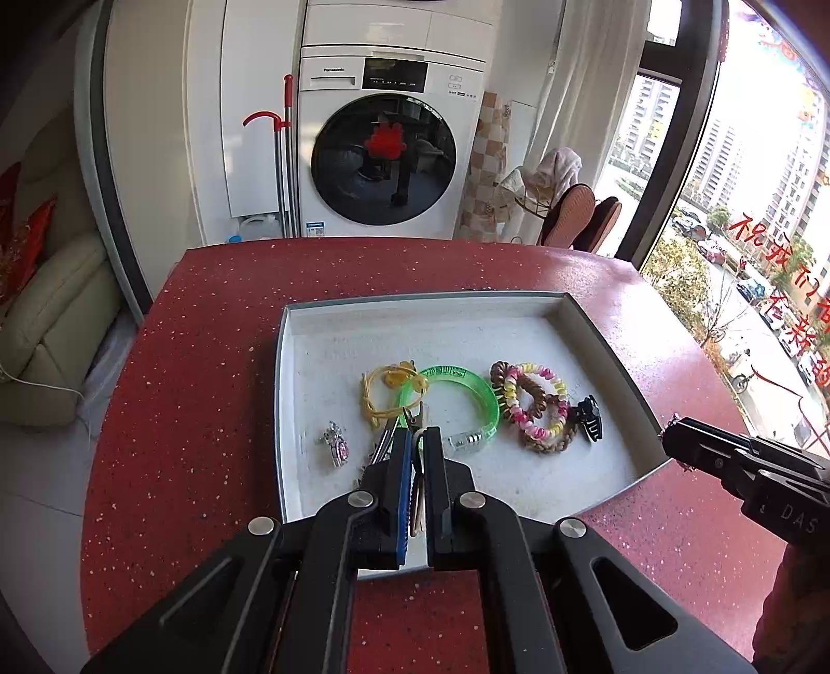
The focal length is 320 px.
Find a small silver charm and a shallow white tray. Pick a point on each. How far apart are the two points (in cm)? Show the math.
Small silver charm: pixel (332, 436), depth: about 20.5 cm
Shallow white tray: pixel (330, 342), depth: about 27.0 cm
Difference across the image: about 6.8 cm
Depth difference = 27.0 - 20.5 = 6.5 cm
Total distance = sqrt(difference across the image^2 + depth difference^2) = sqrt(6.8^2 + 6.5^2) = 9.4 cm
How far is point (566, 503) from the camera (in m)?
0.198
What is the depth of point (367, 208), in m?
1.053
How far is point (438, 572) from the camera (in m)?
0.163
